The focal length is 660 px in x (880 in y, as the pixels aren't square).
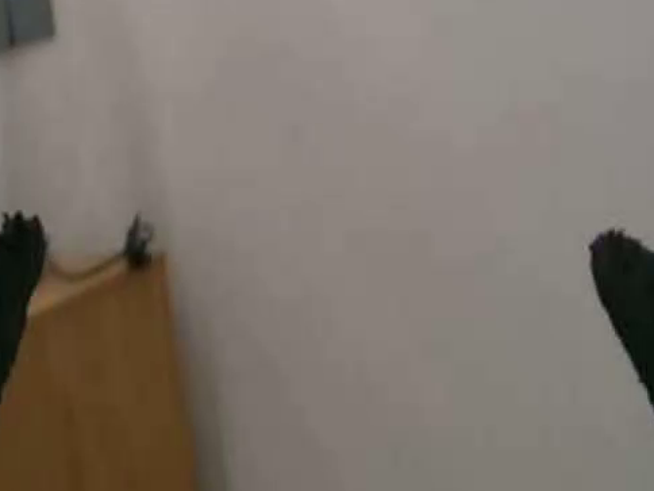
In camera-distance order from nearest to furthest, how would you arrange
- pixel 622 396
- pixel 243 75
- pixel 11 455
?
pixel 11 455 → pixel 622 396 → pixel 243 75

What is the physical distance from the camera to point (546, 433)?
30.29 inches

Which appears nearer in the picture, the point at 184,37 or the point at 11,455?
the point at 11,455

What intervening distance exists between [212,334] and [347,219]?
0.252 m

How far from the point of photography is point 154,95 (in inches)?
36.05

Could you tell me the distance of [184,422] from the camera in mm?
877

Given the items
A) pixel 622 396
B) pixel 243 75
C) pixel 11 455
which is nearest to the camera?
pixel 11 455

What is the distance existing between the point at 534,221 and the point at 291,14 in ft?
1.114

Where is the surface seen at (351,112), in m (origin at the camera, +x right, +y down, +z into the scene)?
(0.028, -0.120, 0.801)

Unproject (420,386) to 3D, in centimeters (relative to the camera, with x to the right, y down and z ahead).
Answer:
(11.2, 12.9, 82.3)

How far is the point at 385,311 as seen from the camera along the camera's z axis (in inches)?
32.52

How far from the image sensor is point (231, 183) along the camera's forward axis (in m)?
0.886

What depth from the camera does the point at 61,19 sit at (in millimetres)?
966

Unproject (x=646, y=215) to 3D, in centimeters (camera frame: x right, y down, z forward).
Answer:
(31.6, -2.2, 69.1)

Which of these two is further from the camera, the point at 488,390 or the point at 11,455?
the point at 488,390

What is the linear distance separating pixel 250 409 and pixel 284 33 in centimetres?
39.5

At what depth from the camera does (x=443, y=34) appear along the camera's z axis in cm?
74.4

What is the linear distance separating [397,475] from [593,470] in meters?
0.228

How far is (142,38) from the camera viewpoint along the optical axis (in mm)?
910

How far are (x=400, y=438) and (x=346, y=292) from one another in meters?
0.154

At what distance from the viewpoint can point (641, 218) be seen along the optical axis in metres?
0.694

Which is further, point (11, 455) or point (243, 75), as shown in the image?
point (243, 75)
